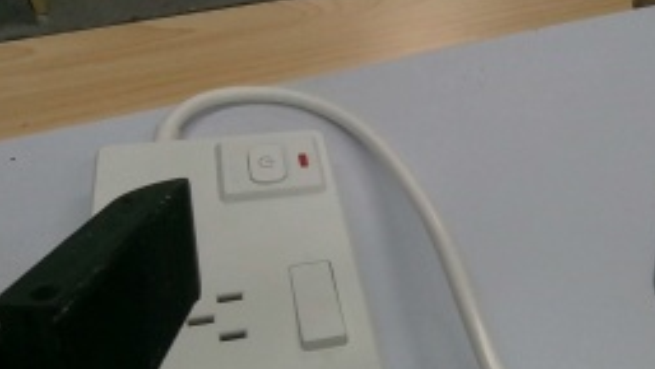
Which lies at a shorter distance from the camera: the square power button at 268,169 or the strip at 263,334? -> The strip.
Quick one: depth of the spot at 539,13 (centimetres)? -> Approx. 37.9 centimetres.
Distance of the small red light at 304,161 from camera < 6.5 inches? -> No.
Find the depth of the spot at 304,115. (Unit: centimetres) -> Approx. 26.6 centimetres.
